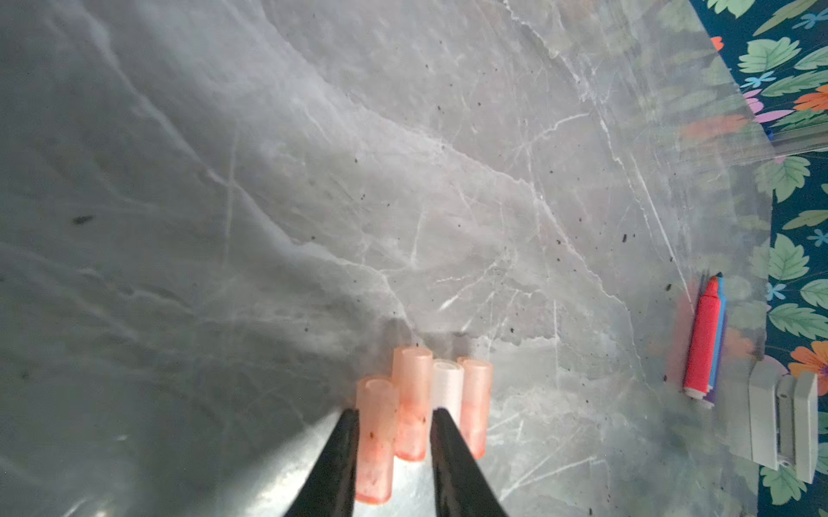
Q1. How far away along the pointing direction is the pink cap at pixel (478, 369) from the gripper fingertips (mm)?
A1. 29 millimeters.

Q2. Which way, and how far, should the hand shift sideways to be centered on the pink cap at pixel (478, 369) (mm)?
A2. 36 millimeters right.

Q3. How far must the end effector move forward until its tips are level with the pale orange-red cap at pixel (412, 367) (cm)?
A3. 1.7 centimeters.

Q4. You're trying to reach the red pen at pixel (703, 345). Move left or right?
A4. Right.

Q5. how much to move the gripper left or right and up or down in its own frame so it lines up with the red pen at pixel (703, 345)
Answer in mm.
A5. 310 millimeters right, 112 millimeters down.

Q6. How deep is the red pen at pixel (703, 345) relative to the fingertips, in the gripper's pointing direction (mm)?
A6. 158 millimeters.

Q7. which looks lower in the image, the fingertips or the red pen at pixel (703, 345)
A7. The fingertips.

